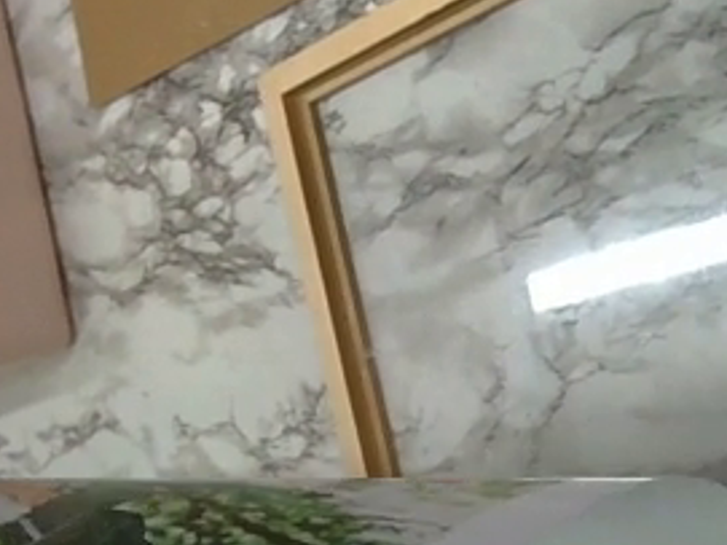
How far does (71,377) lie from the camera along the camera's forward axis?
737 mm

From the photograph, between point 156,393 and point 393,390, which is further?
point 156,393

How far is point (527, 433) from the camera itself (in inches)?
18.95

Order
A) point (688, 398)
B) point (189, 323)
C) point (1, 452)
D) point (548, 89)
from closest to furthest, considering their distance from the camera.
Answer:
point (688, 398)
point (548, 89)
point (189, 323)
point (1, 452)

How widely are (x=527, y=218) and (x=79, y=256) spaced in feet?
1.163

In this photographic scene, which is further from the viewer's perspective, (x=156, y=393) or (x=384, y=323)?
(x=156, y=393)

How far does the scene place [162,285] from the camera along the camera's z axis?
0.663m

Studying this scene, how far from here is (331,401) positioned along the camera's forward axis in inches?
21.31

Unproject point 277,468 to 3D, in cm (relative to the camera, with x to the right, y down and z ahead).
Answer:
(-4.8, 11.2, 59.9)

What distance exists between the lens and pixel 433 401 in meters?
0.519

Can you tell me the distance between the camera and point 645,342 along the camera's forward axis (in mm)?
438

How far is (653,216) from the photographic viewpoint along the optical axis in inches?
17.10

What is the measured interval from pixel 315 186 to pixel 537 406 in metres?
0.165

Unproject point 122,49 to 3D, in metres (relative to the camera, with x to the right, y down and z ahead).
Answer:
(-0.142, -0.131, 0.671)

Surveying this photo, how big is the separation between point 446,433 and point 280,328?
0.414ft

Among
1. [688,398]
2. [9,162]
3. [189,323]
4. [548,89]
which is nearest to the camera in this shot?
[688,398]

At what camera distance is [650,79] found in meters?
0.433

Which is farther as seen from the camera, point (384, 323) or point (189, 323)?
point (189, 323)

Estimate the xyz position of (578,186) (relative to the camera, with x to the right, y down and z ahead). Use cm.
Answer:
(9.4, -3.7, 45.9)

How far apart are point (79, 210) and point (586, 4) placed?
39.2 centimetres

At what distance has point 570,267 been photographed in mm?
462

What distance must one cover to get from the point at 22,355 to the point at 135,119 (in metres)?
0.167

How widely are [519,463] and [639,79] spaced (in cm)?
18.0
